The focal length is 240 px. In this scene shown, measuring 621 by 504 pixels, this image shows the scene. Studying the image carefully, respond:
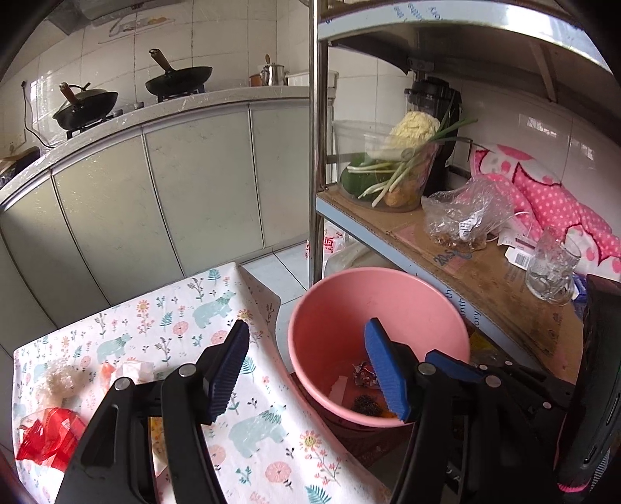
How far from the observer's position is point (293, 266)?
111.5 centimetres

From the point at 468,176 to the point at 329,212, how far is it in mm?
398

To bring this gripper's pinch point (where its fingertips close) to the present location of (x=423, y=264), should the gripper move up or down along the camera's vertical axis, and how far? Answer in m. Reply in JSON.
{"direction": "up", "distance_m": 0.034}

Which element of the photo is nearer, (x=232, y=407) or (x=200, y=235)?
(x=232, y=407)

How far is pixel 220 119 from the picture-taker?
27.28 inches

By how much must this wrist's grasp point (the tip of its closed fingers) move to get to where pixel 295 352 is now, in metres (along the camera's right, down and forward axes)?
(-0.013, 0.057, 0.107)

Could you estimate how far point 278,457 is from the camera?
16.0cm

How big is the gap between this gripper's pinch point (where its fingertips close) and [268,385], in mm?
126

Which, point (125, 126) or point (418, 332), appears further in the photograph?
point (125, 126)

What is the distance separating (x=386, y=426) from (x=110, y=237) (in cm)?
98.6

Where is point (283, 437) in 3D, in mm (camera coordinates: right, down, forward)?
(-22, 158, 176)

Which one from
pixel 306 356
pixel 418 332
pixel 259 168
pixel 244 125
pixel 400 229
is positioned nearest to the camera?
pixel 306 356

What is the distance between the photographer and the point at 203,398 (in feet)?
0.214

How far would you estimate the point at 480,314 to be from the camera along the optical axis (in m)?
0.263

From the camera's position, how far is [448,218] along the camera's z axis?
0.300 meters

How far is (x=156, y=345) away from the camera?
9.75 inches

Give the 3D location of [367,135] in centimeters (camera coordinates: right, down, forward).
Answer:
(10.3, -22.5, 36.6)

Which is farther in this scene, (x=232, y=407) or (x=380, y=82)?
(x=380, y=82)

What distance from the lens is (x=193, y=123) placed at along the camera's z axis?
651 mm

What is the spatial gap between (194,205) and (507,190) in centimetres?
92.9

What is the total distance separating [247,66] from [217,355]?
5.002ft

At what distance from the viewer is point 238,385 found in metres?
0.220

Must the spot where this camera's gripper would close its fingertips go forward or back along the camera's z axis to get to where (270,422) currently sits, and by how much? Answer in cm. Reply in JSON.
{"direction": "forward", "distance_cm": 5.8}

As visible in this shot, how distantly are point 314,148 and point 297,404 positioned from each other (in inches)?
18.23

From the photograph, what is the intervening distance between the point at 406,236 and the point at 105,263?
1023 millimetres

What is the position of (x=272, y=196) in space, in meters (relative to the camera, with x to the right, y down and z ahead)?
(-0.154, -0.288, 0.989)

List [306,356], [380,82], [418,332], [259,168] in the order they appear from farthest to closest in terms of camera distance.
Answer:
1. [259,168]
2. [380,82]
3. [418,332]
4. [306,356]
